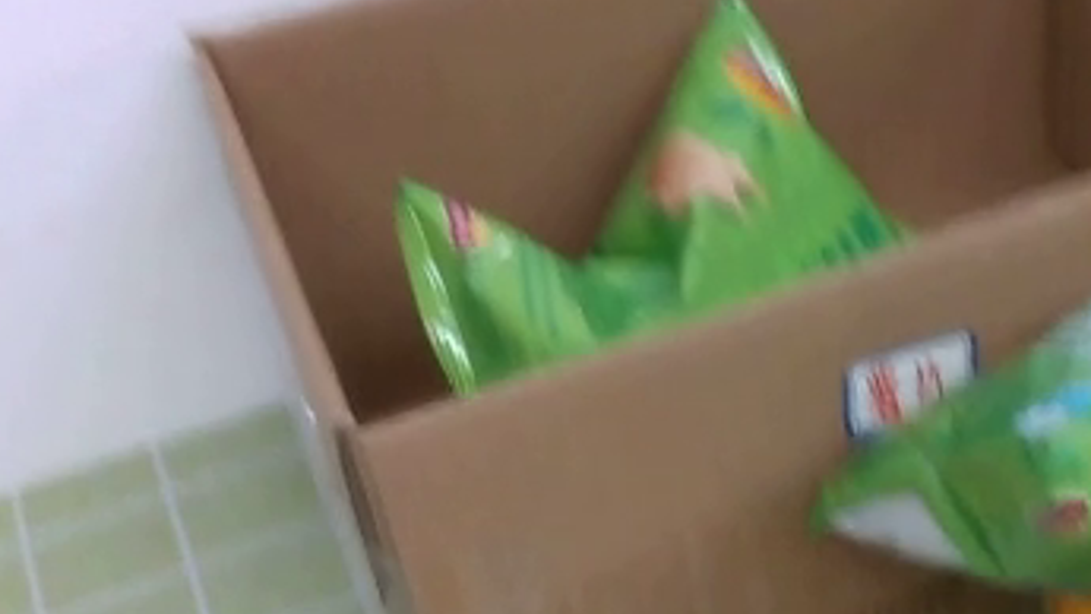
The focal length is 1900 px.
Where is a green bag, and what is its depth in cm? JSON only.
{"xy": [732, 207], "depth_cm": 59.4}
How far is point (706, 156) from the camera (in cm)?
60.7
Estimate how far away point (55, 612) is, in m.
0.638
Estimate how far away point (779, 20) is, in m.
0.677
